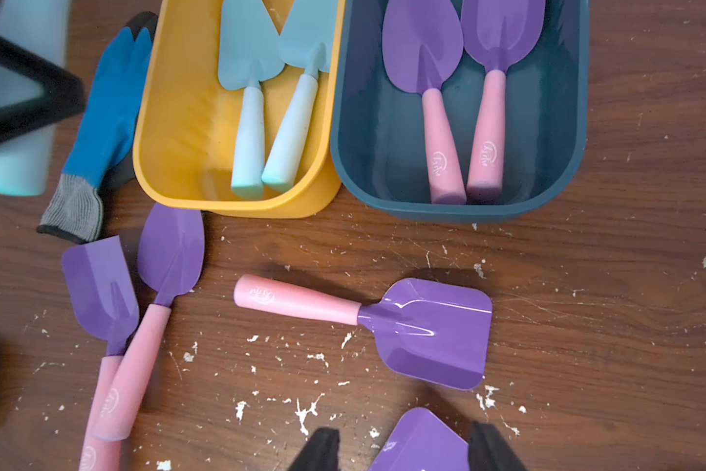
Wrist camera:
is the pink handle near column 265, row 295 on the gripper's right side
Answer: no
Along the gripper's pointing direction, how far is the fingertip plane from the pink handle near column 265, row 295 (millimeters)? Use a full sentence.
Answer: The pink handle near column 265, row 295 lies ahead of the gripper tips, along the gripper axis, by 165 mm.
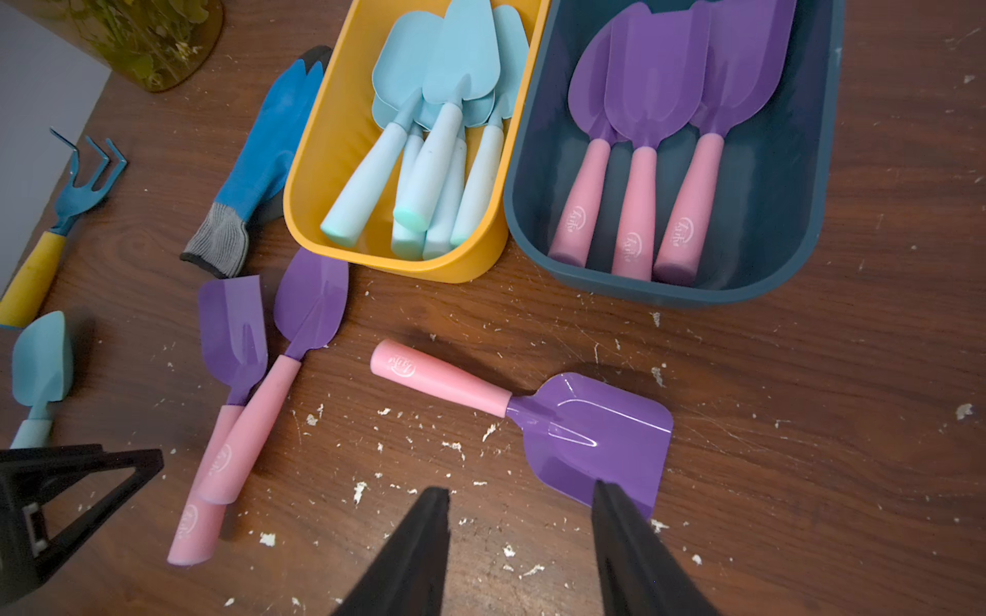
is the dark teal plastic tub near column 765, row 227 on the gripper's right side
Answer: yes
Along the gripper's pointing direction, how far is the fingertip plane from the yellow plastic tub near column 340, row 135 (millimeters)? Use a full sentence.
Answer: The yellow plastic tub near column 340, row 135 lies ahead of the gripper tips, along the gripper axis, by 247 mm.
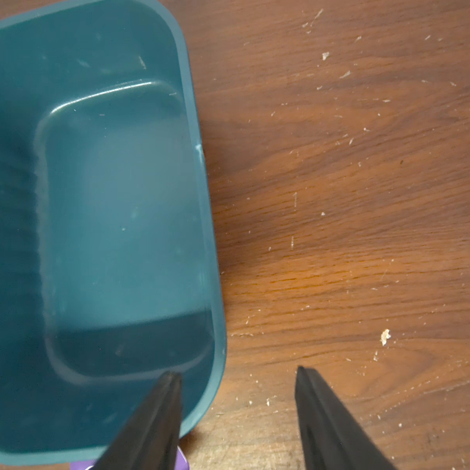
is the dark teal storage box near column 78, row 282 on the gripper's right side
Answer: no
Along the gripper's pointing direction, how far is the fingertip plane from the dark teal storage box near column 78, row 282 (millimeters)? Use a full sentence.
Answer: The dark teal storage box near column 78, row 282 lies ahead of the gripper tips, along the gripper axis, by 108 mm.
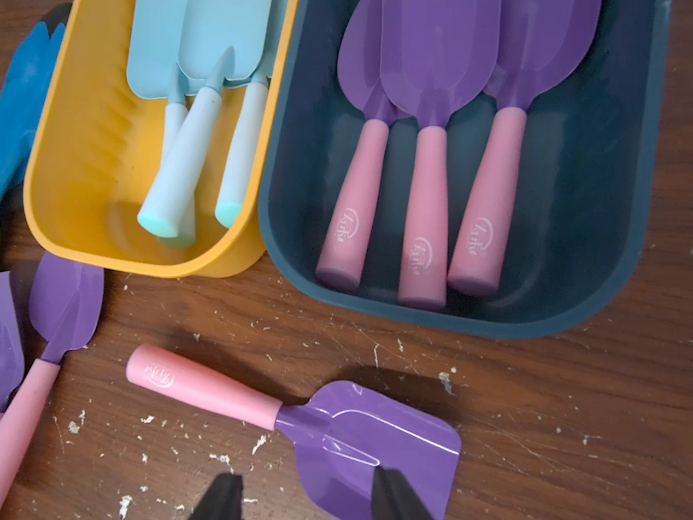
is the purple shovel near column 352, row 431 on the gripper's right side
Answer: yes
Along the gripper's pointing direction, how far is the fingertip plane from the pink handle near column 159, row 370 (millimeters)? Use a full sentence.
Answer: The pink handle near column 159, row 370 lies ahead of the gripper tips, along the gripper axis, by 124 mm.
